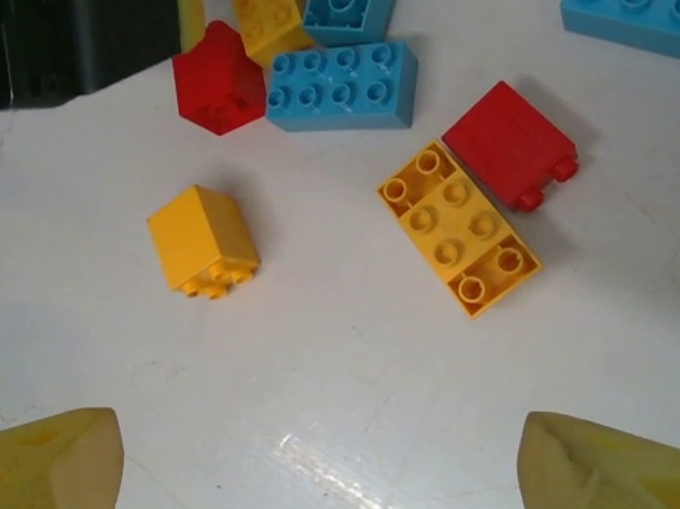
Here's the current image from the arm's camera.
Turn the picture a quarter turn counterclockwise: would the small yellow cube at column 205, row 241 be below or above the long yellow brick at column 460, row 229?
below

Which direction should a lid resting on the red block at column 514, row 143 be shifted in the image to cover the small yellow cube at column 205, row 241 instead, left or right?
left

